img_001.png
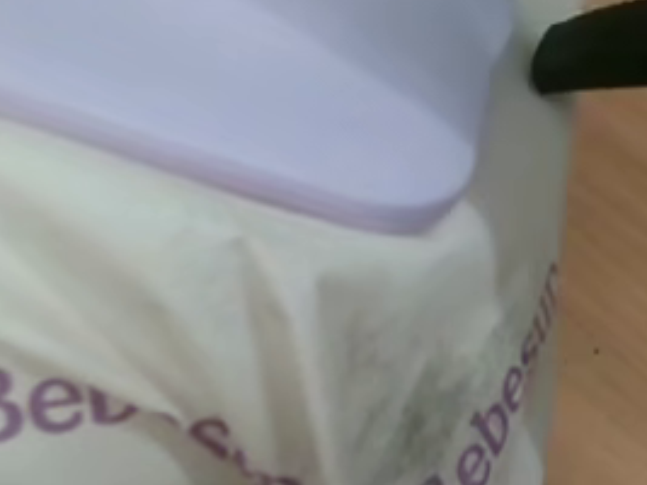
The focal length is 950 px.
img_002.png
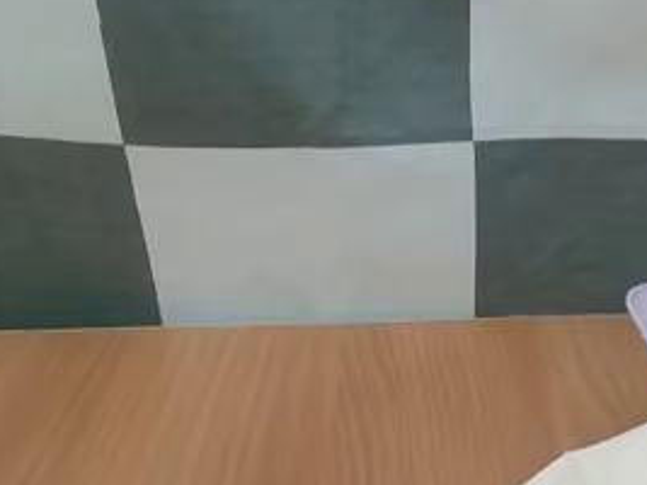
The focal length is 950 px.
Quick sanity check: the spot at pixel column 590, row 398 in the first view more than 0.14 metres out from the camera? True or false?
true
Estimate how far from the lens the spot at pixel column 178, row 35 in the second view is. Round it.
It's roughly 0.41 metres from the lens.
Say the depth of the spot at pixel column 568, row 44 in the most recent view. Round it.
Approximately 0.40 metres.
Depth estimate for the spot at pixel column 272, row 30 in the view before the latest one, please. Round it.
0.14 metres or so.
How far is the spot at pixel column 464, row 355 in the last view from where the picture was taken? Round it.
About 0.39 metres.
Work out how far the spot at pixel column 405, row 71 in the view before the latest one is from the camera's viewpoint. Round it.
Maybe 0.15 metres.
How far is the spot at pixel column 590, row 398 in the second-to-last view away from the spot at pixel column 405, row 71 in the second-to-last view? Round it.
Straight line: 0.11 metres.
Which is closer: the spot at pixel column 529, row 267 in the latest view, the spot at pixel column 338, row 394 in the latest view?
I'd say the spot at pixel column 338, row 394 in the latest view.
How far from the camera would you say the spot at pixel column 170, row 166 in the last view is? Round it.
Roughly 0.43 metres from the viewpoint.
